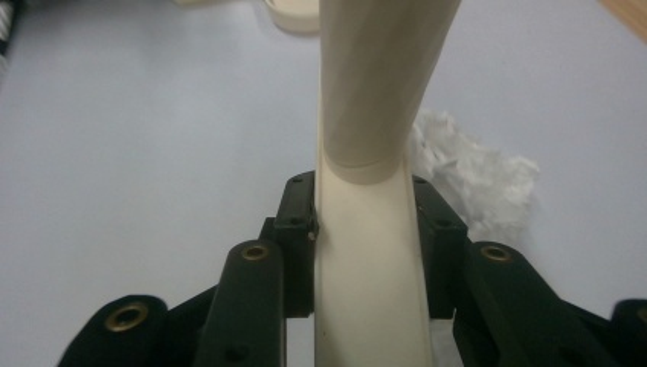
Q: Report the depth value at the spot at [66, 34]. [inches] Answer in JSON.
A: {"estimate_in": 11.0}
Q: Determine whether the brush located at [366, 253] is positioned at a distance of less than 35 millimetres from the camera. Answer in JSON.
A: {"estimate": false}
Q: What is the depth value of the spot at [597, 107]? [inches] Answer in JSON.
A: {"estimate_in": 9.0}
